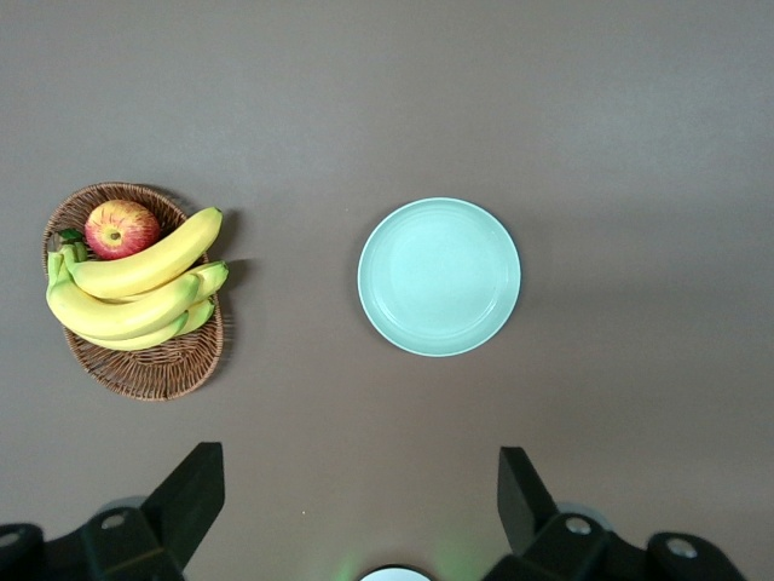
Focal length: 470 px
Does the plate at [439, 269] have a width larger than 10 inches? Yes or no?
No.

